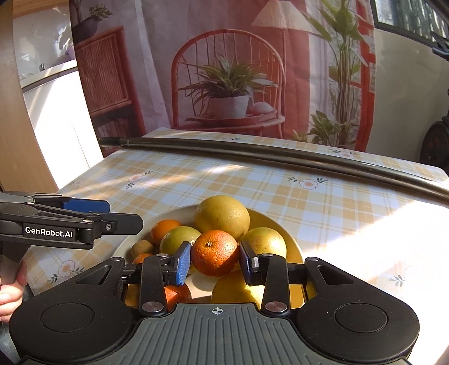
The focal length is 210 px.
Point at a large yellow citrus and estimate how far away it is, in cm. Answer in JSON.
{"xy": [223, 213], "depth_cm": 20.6}
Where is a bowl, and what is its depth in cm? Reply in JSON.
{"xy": [200, 284], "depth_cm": 19.7}
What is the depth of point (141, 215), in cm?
30.2
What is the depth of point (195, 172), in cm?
38.7
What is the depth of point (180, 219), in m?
0.256
